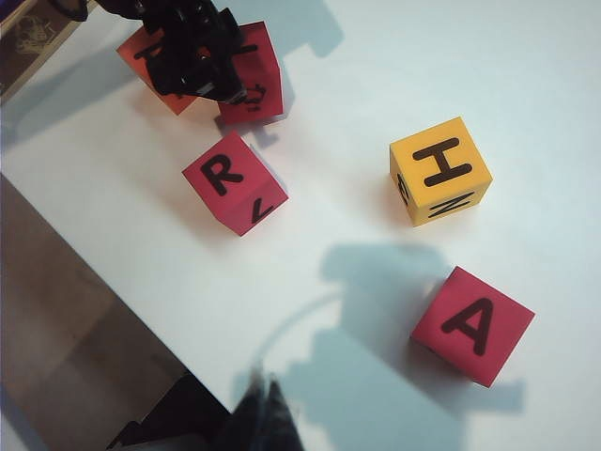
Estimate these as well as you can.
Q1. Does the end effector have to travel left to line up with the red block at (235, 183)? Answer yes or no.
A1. yes

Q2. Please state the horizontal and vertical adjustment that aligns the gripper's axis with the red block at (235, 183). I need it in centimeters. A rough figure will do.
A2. It's 5 cm left and 5 cm down in the gripper's frame.

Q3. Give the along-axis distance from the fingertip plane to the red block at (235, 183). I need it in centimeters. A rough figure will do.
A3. The red block at (235, 183) is 21 cm ahead.

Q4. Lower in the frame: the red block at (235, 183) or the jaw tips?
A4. In the frame, the jaw tips appear lower than the red block at (235, 183).

